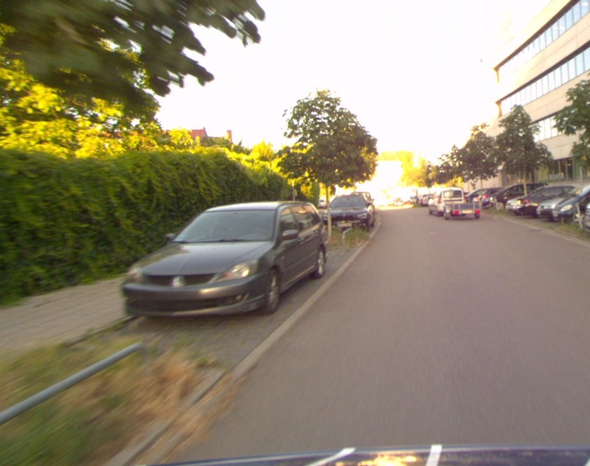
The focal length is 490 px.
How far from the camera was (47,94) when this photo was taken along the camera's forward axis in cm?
292

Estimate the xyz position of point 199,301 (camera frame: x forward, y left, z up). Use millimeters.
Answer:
(6143, 947, -758)

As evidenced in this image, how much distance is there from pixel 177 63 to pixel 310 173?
12.3 metres

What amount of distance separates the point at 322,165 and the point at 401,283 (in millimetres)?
5774

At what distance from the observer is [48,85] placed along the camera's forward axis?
295 cm

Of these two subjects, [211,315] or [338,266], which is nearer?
[211,315]

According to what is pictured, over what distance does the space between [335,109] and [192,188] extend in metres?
4.59

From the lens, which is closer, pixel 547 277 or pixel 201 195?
pixel 547 277

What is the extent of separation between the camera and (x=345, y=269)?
10.9 m

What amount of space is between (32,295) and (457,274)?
7.27 m

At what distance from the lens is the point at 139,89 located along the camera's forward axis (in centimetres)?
327

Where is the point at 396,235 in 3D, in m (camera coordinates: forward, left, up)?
(17.81, -3.80, -0.12)

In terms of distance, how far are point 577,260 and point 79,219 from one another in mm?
9896

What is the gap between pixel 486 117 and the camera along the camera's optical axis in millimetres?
49054

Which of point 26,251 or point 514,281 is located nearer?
point 514,281

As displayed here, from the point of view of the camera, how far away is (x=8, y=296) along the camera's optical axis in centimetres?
911

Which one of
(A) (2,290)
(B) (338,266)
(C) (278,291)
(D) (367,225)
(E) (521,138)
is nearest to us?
(C) (278,291)

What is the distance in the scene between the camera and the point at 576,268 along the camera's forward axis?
8977 mm

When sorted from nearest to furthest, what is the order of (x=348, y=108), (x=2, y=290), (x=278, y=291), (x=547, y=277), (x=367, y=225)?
(x=278, y=291) < (x=547, y=277) < (x=2, y=290) < (x=348, y=108) < (x=367, y=225)

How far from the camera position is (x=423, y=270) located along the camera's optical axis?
33.6ft

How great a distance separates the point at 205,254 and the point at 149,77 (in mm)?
4107

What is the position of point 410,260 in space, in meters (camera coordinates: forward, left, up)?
(11.71, -2.83, -0.69)

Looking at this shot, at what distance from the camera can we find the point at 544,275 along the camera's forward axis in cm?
857
